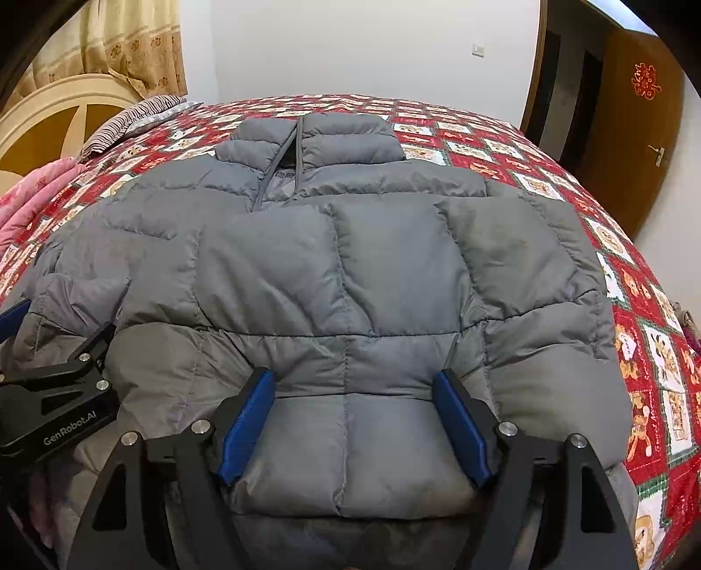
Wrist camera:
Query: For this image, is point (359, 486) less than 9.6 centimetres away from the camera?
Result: yes
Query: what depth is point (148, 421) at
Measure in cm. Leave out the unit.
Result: 7.5
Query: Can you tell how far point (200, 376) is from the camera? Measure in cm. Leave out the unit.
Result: 9.6
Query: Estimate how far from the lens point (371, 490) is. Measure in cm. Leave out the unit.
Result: 7.2
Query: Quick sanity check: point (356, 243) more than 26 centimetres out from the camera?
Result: no
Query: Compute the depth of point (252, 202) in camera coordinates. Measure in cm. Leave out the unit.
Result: 19.3
